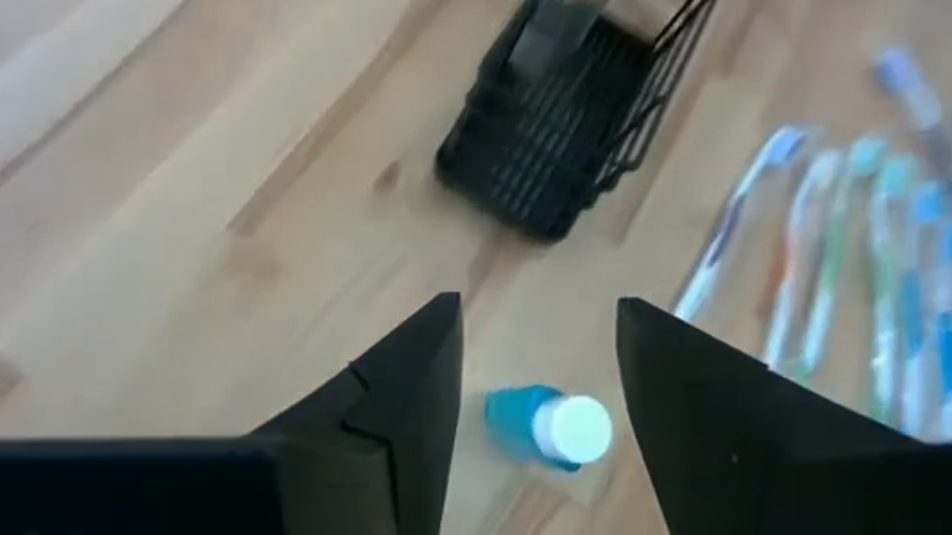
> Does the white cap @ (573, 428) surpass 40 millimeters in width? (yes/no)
No.
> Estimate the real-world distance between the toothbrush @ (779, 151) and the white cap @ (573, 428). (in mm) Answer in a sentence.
A straight line from the toothbrush @ (779, 151) to the white cap @ (573, 428) would be 262 millimeters long.
